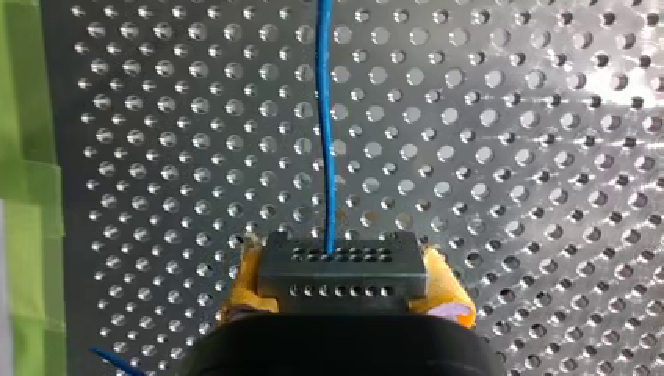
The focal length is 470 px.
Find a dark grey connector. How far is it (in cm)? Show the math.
Position in the image: (340, 268)
Endpoints: (257, 273), (425, 273)
Span in the image = 425 - 257 = 168 px
Actual span ≈ 4.0 cm
Depth = focal length * actual span / span in the image = 470 * 4.0 / 168 = 11.2 cm
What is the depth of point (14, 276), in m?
0.313
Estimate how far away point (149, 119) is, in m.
0.275
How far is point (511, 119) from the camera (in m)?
0.249
